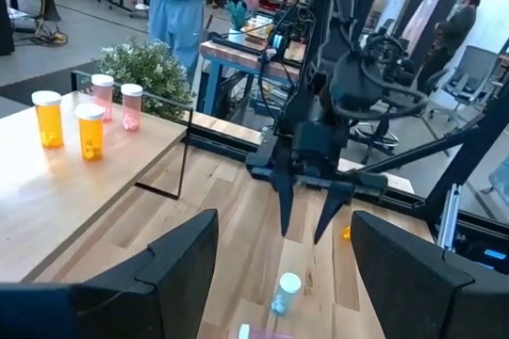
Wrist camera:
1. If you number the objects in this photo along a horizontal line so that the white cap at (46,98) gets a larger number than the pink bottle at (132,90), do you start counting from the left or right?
Right
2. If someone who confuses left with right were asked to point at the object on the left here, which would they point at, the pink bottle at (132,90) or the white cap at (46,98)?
The pink bottle
